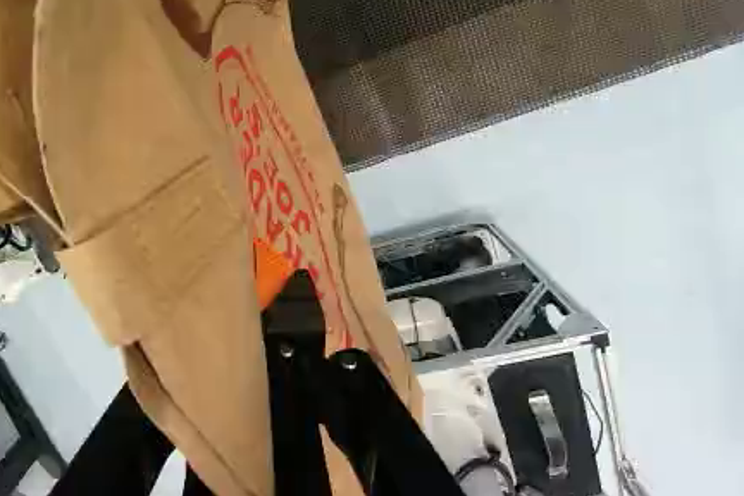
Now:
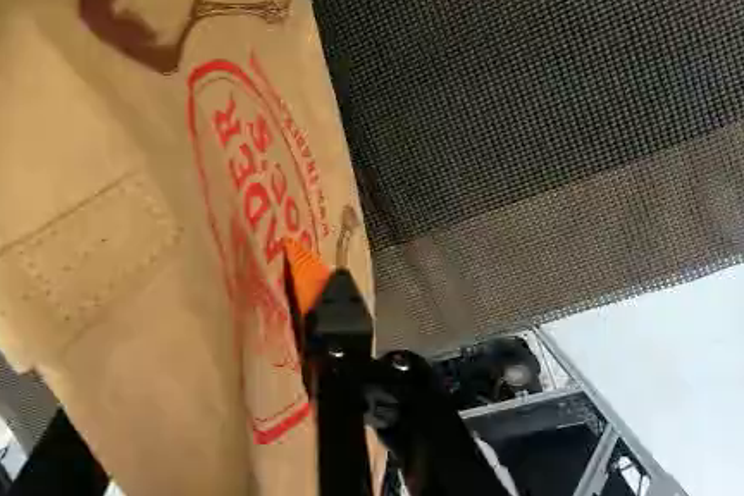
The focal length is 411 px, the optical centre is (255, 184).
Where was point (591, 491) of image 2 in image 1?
[517, 325]
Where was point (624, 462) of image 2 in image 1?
[548, 306]
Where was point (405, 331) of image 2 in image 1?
[367, 138]
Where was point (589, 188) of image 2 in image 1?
[519, 10]
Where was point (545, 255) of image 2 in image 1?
[481, 69]
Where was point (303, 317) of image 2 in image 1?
on the gripper
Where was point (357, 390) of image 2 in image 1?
on the gripper
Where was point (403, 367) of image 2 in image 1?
on the gripper
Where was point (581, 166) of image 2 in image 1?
out of view
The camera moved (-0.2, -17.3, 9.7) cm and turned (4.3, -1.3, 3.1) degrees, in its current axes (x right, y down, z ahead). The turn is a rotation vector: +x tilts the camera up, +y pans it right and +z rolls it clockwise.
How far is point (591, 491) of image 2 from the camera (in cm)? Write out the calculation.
In image 1: (517, 325)
Lens distortion: too large to triangulate
Depth by eye ≈ 56.0 cm
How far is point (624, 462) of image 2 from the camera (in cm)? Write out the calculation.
In image 1: (548, 306)
Lens distortion: too large to triangulate
Depth by eye ≈ 60.1 cm
